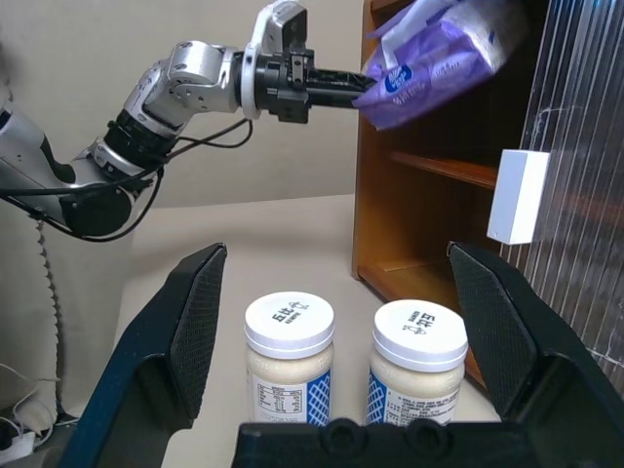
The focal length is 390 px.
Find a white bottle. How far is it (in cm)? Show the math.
Location: (421, 340)
Edges: (372, 359), (463, 368)
Apparent span = √((463 - 372)² + (368 - 359)²) = 91 px
Real span ≈ 5.2 cm
Distance = focal length · real span / apparent span = 390 · 5.2 / 91 = 22.3 cm
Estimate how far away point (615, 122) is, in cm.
19.3
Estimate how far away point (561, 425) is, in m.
0.07
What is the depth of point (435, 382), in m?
0.21
